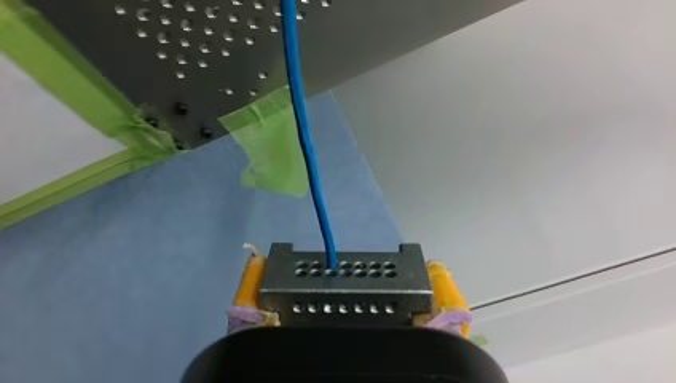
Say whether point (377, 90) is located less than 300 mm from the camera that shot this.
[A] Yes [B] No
B
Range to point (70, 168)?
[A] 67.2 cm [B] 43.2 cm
B
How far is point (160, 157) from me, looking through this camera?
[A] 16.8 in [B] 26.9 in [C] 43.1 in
A
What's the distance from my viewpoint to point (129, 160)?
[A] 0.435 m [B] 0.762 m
A
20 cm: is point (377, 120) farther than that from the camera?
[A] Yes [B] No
A
